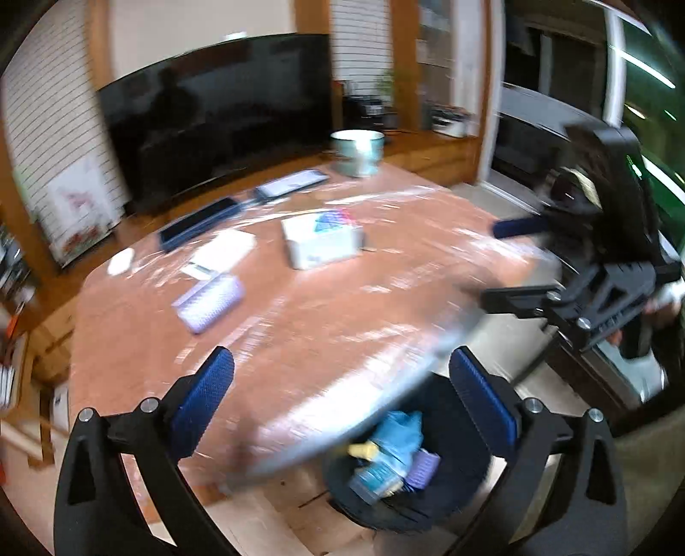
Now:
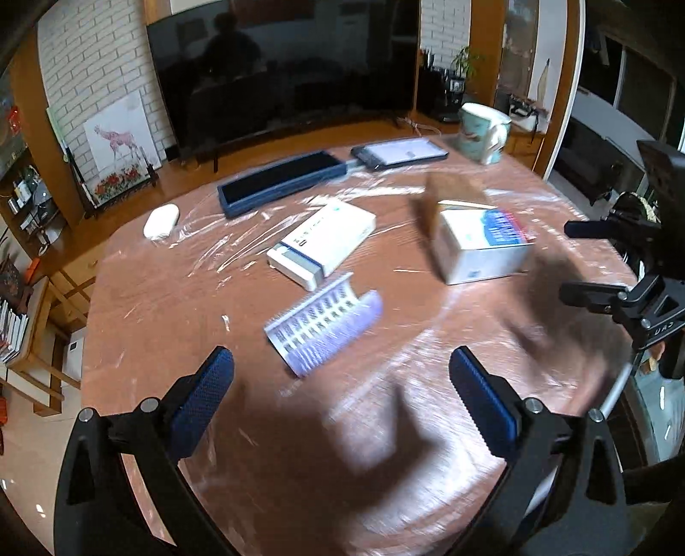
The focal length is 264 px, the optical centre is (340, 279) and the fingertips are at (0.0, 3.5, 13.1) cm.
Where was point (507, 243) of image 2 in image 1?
[333, 231]
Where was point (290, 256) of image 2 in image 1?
[196, 269]
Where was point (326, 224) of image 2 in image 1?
[216, 246]
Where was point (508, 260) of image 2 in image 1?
[342, 244]
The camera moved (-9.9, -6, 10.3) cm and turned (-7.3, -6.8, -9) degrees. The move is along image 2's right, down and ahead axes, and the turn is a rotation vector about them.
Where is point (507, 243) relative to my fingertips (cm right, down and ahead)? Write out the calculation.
Match in image 1: (333, 231)
Lens distortion: too large to triangulate
Estimated depth ~ 17.9 cm
Right of the camera ~ 13.3 cm
Down from the camera ~ -2.9 cm
Offset = (right, down, depth) - fingertips = (13.3, -2.9, 17.9) - (0.0, 3.5, 13.1) = (13.3, -6.4, 4.8) cm
Between the fingers? no
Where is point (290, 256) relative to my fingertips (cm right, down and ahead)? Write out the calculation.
Match in image 1: (196, 269)
Lens distortion: too large to triangulate
Estimated depth ~ 21.5 cm
Right of the camera = (x - centre x) * depth / focal length = (290 - 340) * 21.5 / 264 = -4.1 cm
Down from the camera = (y - centre y) * depth / focal length = (256 - 279) * 21.5 / 264 = -1.9 cm
Offset = (right, down, depth) - fingertips = (-4.1, -1.9, 21.5) - (0.0, 3.5, 13.1) = (-4.1, -5.4, 8.4) cm
Between the fingers? no
